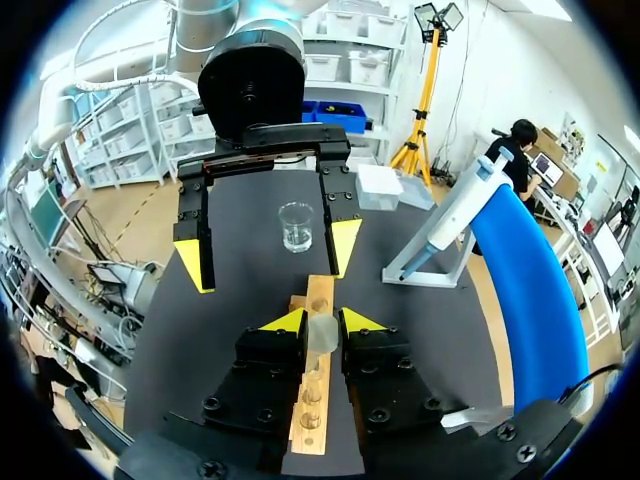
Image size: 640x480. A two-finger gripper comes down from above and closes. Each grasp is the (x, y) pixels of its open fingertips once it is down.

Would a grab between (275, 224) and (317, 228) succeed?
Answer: Yes

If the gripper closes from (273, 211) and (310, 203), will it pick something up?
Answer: No

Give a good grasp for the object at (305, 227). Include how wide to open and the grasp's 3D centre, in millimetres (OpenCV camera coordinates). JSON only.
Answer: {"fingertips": [[275, 228], [318, 225]], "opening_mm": 85, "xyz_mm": [-53, -13, 411]}

